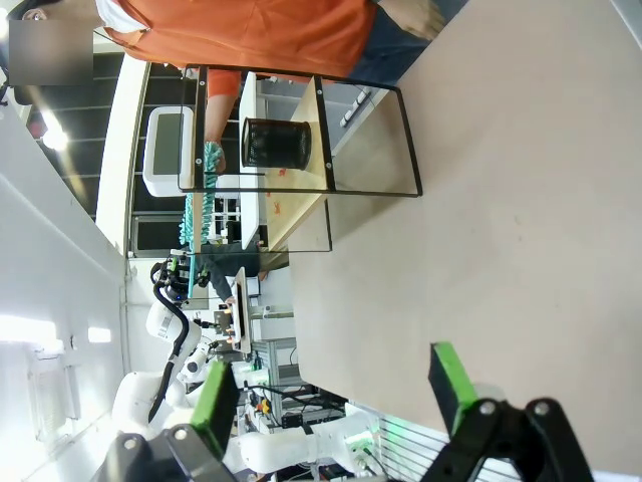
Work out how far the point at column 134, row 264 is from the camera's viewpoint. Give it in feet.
16.3 feet

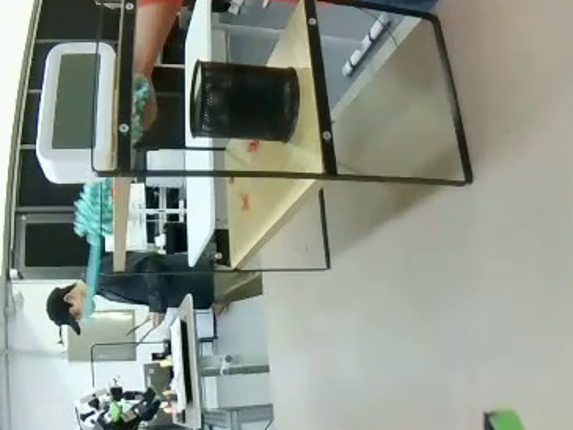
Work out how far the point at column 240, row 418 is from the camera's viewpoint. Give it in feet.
7.7 feet

